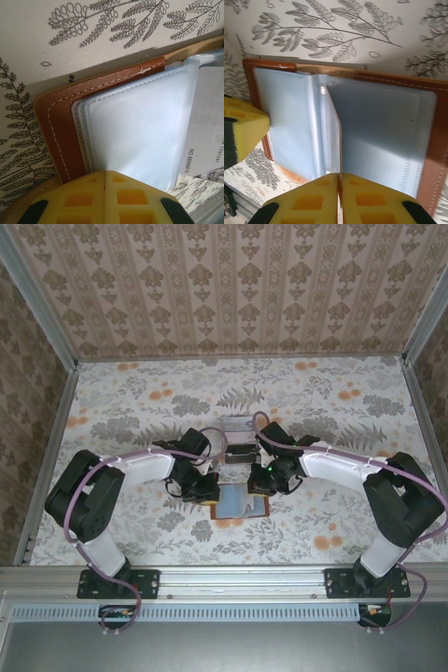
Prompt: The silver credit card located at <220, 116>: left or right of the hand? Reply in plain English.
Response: The lateral correction needed for the silver credit card located at <220, 116> is to the right.

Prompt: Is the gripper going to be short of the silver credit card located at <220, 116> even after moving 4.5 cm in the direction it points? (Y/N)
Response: N

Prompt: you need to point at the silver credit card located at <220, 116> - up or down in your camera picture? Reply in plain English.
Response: To point straight at the silver credit card located at <220, 116>, the robot's hand shifts in its camera picture up.

